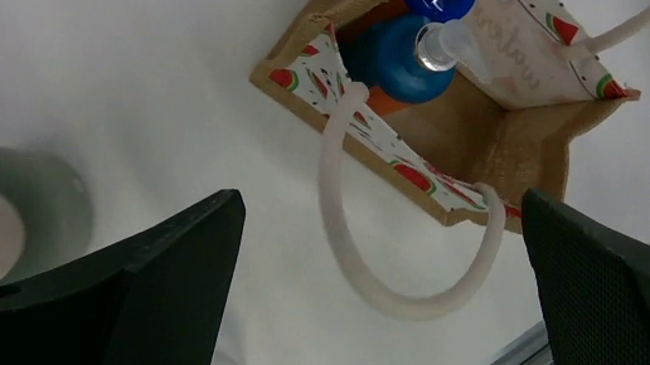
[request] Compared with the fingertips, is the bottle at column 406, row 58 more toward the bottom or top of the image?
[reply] The bottle at column 406, row 58 is nearer the top of the image than the fingertips.
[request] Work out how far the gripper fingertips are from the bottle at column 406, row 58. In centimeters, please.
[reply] I'd put it at 14.9 centimeters.
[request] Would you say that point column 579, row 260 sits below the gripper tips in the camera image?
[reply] Yes.
